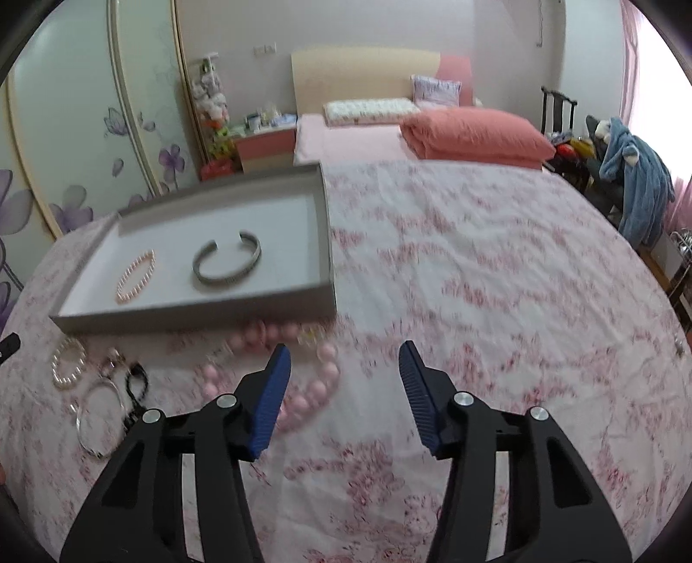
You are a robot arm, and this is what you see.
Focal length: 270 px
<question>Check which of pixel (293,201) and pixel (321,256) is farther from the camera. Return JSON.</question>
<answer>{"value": "pixel (293,201)"}</answer>
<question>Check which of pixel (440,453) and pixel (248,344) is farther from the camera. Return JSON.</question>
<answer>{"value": "pixel (248,344)"}</answer>
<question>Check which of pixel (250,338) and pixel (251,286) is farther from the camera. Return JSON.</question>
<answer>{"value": "pixel (251,286)"}</answer>
